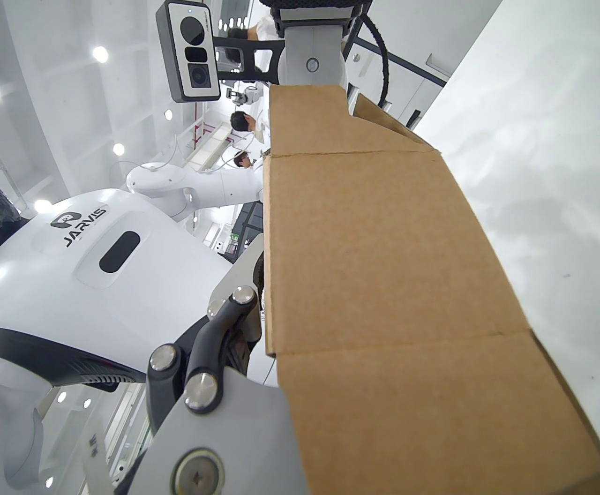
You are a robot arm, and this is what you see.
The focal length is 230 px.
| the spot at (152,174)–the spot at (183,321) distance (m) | 0.34 |
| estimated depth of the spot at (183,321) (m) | 0.31 |
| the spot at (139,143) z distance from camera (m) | 4.70 |
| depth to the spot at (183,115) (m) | 5.82 |
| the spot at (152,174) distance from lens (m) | 0.48 |
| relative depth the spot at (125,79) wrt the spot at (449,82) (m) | 3.43 |
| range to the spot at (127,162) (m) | 4.54 |
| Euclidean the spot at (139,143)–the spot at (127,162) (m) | 0.51 |
